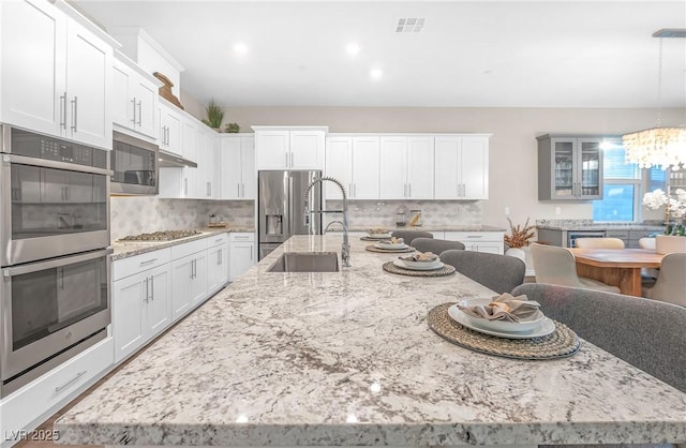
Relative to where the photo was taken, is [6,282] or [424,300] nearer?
[424,300]

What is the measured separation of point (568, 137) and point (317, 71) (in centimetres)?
399

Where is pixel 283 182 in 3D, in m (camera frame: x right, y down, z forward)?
(-0.84, -0.58, 4.66)

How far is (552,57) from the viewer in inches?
145

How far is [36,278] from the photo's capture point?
64.9 inches

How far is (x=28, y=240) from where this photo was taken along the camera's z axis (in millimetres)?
1597

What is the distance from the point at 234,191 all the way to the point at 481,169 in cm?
379

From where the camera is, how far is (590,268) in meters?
3.31

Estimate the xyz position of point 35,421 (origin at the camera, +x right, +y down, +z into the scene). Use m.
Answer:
(-1.59, 1.02, 1.71)

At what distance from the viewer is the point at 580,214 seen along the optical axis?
5527mm

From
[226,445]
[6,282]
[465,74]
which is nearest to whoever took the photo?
[226,445]

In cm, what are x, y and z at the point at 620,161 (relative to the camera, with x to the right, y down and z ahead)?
(466, -105, 557)

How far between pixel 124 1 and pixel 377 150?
132 inches

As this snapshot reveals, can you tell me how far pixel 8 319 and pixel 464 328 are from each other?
1951 millimetres

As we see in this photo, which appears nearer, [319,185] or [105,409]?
[105,409]

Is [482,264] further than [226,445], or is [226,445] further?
[482,264]

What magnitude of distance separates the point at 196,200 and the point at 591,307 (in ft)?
16.8

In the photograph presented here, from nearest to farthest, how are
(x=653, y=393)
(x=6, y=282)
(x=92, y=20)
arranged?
1. (x=653, y=393)
2. (x=6, y=282)
3. (x=92, y=20)

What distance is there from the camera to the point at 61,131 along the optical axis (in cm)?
179

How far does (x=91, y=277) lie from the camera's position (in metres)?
2.03

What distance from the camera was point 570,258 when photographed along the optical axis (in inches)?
107

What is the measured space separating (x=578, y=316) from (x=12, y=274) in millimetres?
2255

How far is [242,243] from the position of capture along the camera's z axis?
185 inches
